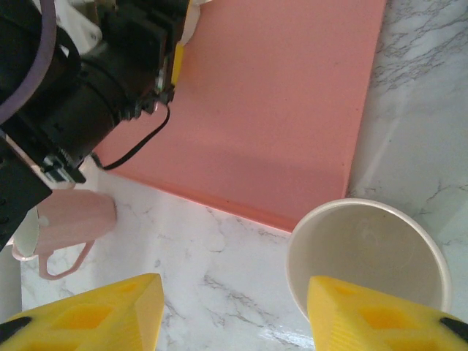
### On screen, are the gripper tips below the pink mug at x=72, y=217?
yes

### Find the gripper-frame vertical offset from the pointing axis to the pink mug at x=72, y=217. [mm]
down by 129 mm

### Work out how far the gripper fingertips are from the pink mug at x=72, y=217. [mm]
348 mm

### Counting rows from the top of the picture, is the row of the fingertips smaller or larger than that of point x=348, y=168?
larger

